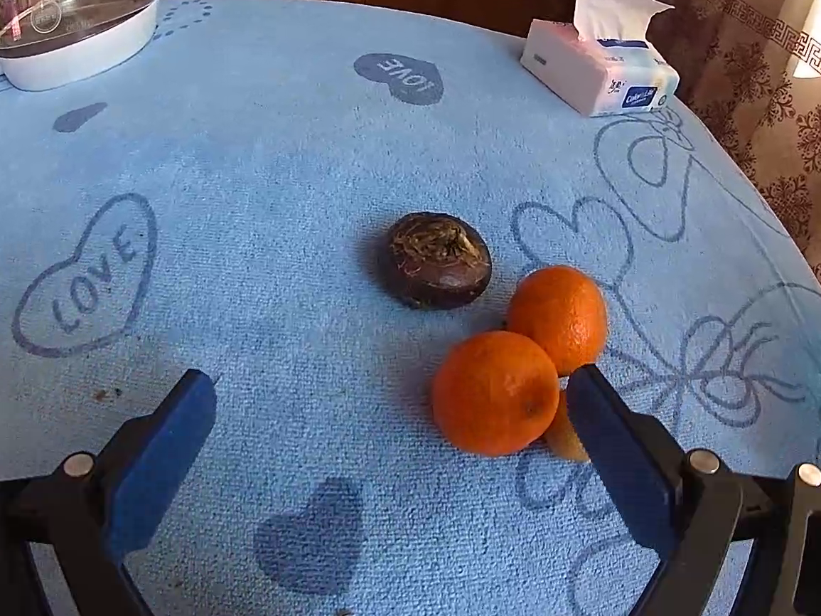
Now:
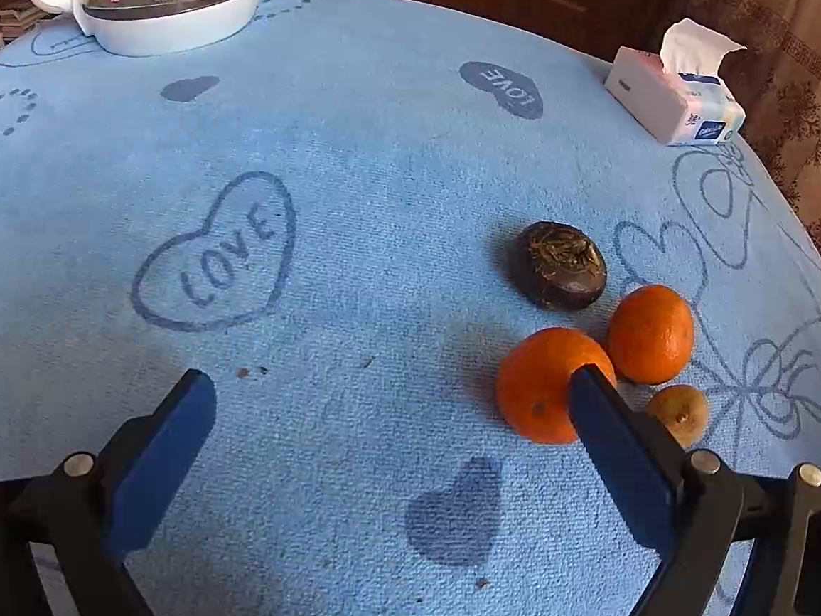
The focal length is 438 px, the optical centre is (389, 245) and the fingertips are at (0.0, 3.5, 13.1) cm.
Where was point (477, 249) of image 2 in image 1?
[343, 249]
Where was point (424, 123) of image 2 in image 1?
[301, 123]
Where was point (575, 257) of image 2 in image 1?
[444, 248]
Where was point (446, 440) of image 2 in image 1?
[297, 460]
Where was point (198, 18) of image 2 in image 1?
[97, 45]
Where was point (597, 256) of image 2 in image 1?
[475, 245]
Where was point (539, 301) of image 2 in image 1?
[409, 300]
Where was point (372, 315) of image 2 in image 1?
[223, 330]
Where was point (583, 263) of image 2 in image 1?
[456, 254]
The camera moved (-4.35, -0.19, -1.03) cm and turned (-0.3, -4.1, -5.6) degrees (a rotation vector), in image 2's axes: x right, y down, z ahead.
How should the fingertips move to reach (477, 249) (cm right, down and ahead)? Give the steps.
Match in image 1: (343, 249)
Lens distortion: small
With the camera's turn undone = (343, 249) rotated by (0.3, 4.1, 5.6) degrees = (374, 244)
Parallax in x = 374 - 477 = -103 px
Pixels from centre = 374 - 389 = -15 px
Depth = (focal length * move right - pixels from centre * move ahead) / parallax = (438 * (-4.35) - (-15) * (-1.03)) / (-103) = (-1905.3 - 15.45) / (-103) = -1920.75 / (-103) = 18.6 cm
Right of the camera = (x - centre x) * depth / focal length = (477 - 389) * 18.6 / 438 = 3.7 cm
Down from the camera = (y - centre y) * depth / focal length = (249 - 245) * 18.6 / 438 = 0.2 cm
From the fingertips = (right, down, depth) - fingertips = (3.7, 0.2, 18.6) - (0.0, 3.5, 13.1) = (3.7, -3.3, 5.5) cm
Is that point where the fingertips would close? no
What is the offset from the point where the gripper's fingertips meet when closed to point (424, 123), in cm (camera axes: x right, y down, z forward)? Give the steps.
Match in image 1: (301, 123)
Lens distortion: small
With the camera's turn undone = (301, 123) rotated by (0.3, 4.1, 5.6) degrees = (345, 115)
Parallax in x = 345 - 424 = -79 px
Pixels from centre = 345 - 389 = -44 px
Depth = (focal length * move right - pixels from centre * move ahead) / parallax = (438 * (-4.35) - (-44) * (-1.03)) / (-79) = (-1905.3 - 45.32) / (-79) = -1950.62 / (-79) = 24.7 cm
Right of the camera: about 2.0 cm
Down from the camera: about -7.1 cm
From the fingertips = (right, down, depth) - fingertips = (2.0, -7.1, 24.7) - (0.0, 3.5, 13.1) = (2.0, -10.6, 11.6) cm
Is that point where the fingertips would close? no
